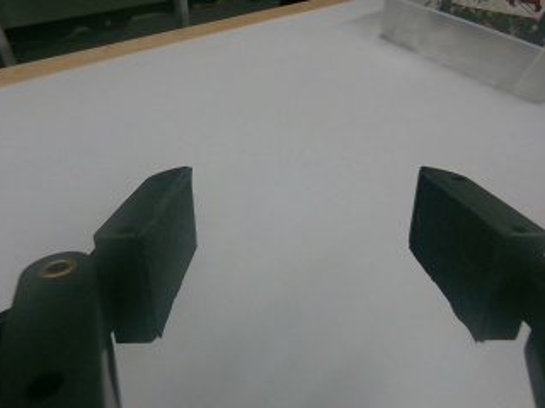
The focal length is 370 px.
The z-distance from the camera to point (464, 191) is 3 inches.
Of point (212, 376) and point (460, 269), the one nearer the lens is point (460, 269).
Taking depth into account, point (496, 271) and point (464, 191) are 1 inch apart.
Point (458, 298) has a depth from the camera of 3 inches.
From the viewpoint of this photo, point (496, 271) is 3 inches away.
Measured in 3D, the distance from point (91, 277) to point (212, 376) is 4 inches.
